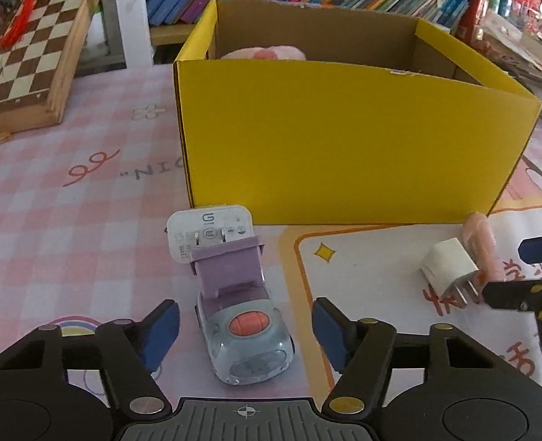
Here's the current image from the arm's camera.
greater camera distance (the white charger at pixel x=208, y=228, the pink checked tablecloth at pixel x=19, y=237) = the pink checked tablecloth
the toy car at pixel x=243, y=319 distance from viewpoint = 145 mm
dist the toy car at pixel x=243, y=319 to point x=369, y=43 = 335 mm
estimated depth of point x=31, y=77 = 302 mm
